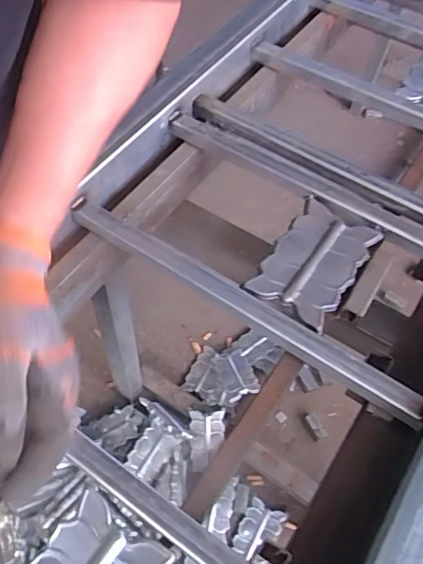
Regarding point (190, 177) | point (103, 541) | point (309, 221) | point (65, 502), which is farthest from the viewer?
point (65, 502)

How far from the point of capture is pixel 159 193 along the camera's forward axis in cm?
58.2

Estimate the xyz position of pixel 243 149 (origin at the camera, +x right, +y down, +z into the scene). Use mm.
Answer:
(35, -147, 581)

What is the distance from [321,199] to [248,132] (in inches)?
5.28

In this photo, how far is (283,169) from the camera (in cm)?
56.8

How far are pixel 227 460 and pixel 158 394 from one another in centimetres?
87.5

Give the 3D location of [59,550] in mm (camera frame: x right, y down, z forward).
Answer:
(-104, 183, 350)

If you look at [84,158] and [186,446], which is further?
[186,446]

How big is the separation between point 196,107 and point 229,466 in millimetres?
423

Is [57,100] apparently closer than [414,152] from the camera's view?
Yes

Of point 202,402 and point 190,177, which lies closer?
point 190,177

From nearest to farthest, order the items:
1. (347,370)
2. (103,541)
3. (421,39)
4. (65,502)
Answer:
(103,541), (347,370), (421,39), (65,502)

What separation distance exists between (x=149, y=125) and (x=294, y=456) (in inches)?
38.12

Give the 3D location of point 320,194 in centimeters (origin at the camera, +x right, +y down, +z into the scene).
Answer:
(11.1, -9.1, 54.6)

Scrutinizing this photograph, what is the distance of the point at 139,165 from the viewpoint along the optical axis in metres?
0.58

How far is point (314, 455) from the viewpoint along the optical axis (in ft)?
4.13

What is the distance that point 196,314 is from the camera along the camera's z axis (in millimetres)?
1407

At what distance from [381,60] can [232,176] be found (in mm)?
674

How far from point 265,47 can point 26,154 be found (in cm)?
45.7

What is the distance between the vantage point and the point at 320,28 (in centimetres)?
77.2

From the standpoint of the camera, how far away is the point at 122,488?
370 millimetres

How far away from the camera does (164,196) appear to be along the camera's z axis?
23.61 inches

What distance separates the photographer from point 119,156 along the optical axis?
0.54m
